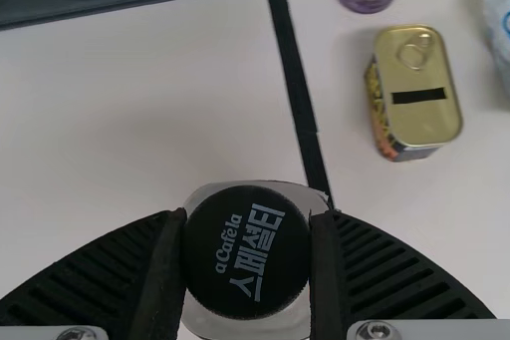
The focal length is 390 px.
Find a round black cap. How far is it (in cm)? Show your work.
Position in the image: (246, 235)
Edges: (246, 185), (246, 318)
Span in the image = 318 − 185 = 133 px
True span ≈ 3.7 cm
Depth = focal length × true span / span in the image = 390 × 3.7 / 133 = 10.8 cm
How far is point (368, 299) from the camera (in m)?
0.08
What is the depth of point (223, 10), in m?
0.36
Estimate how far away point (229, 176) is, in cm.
33.1
